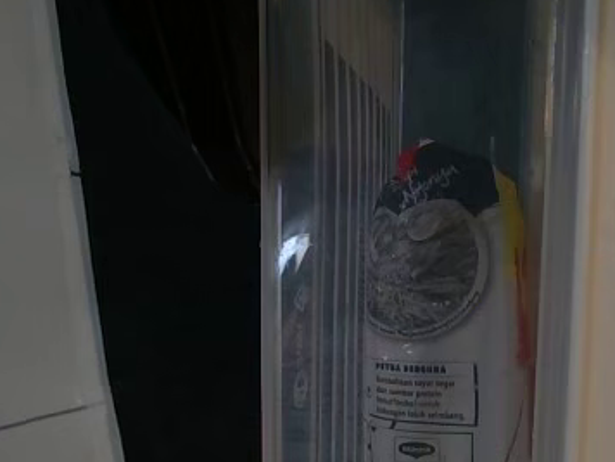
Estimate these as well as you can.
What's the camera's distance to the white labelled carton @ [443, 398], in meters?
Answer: 0.12
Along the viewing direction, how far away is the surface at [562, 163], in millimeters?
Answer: 90
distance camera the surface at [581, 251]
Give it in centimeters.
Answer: 9
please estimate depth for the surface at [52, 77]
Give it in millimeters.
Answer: 830
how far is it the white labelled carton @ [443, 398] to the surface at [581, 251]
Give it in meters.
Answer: 0.04
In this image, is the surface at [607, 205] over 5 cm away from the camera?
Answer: yep
